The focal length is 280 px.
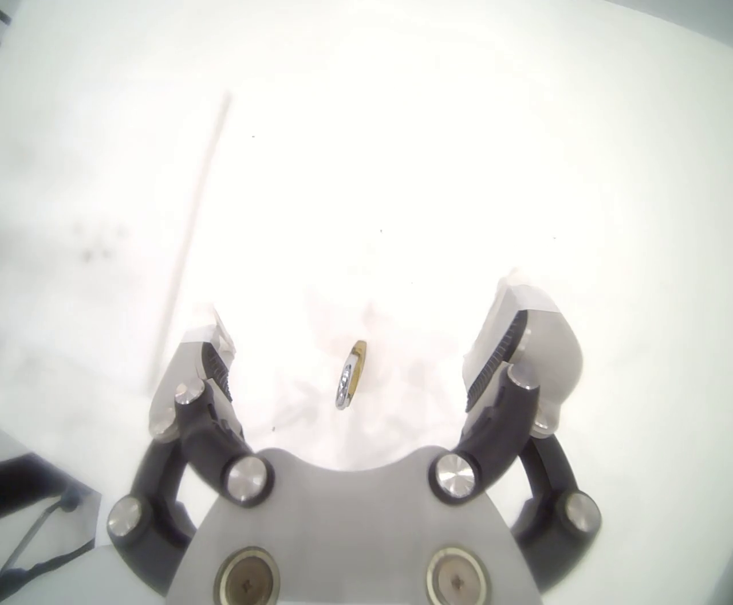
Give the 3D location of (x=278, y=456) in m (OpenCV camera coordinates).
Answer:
(-0.020, 0.039, 0.062)

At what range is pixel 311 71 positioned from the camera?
25.0 centimetres

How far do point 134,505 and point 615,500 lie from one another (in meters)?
0.326

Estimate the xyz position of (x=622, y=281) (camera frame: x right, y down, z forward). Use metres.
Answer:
(0.212, -0.007, 0.213)

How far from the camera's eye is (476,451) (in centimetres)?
6.5

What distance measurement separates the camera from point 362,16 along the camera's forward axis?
0.246 metres

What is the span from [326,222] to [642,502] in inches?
14.18

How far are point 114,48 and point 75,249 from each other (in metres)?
0.229

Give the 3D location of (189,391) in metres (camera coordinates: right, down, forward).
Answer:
(-0.052, 0.031, 0.081)

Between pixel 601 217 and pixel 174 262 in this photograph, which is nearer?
pixel 601 217

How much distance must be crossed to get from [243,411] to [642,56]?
483 millimetres

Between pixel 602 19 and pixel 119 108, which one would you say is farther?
pixel 119 108

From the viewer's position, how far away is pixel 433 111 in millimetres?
236

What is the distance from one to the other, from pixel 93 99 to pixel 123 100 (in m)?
0.043

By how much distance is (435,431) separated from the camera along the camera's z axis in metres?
0.226

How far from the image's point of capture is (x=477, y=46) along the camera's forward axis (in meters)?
0.233

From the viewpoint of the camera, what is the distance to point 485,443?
6.7 cm

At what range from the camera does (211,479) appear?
0.208 feet

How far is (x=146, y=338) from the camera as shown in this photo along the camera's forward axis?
0.256m

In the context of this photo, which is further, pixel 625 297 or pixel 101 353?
pixel 101 353

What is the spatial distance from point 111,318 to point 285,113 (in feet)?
0.857
